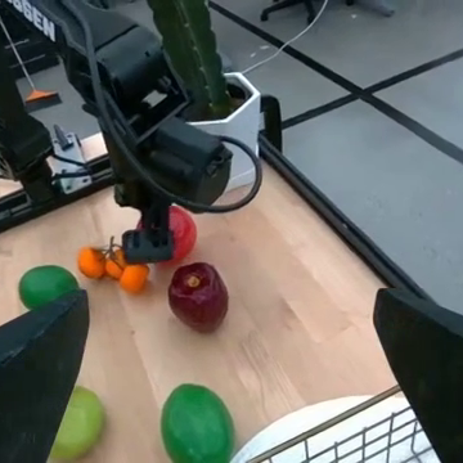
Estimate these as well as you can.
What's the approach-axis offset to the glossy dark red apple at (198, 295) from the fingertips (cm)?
30.3 centimetres or so.
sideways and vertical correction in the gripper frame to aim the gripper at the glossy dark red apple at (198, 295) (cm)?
The gripper should go 0.2 centimetres to the left and 16.5 centimetres down.
